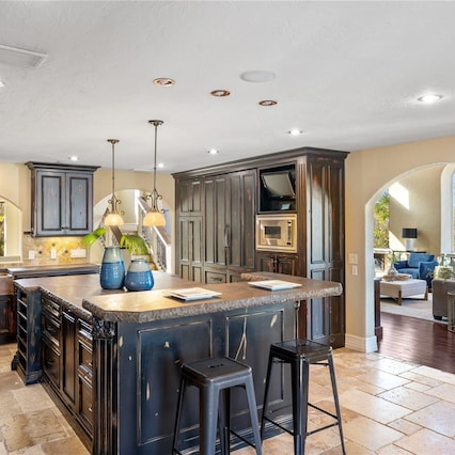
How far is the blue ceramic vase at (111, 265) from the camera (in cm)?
373.2
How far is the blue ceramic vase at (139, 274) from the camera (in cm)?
355.1
